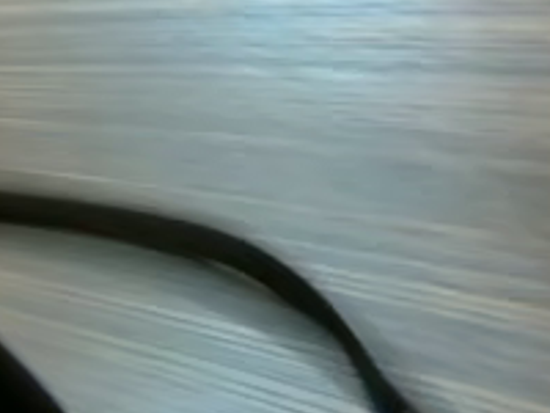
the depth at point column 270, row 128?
The distance from the camera to point column 270, row 128 is 8 inches.
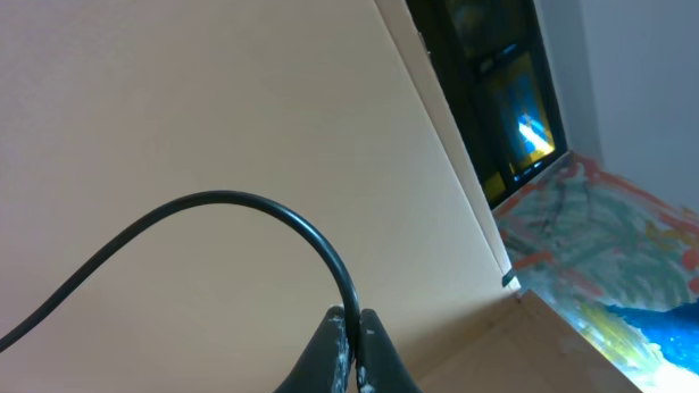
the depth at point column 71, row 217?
The distance from the camera to point column 71, row 217 is 17 inches.
